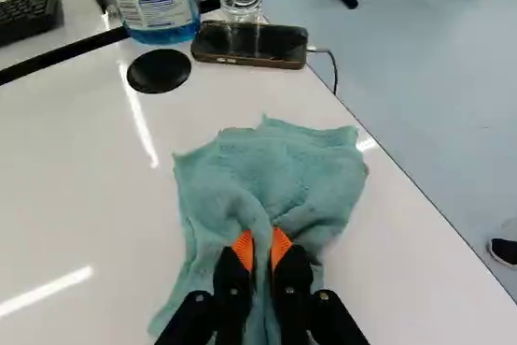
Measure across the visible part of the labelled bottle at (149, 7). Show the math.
Real size ~ 10.2 cm
Edges: (118, 7), (196, 7)
Size in pixels = 196 - 118 = 78 px
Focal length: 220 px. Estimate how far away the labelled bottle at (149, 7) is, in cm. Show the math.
Depth = focal length * real size / size in pixels = 220 * 10.2 / 78 = 28.8 cm
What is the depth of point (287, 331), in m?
0.10
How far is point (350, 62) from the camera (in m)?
1.48
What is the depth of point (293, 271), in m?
0.12
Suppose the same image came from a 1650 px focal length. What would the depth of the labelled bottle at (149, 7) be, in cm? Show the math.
Depth = focal length * real size / size in pixels = 1650 * 10.2 / 78 = 215.8 cm
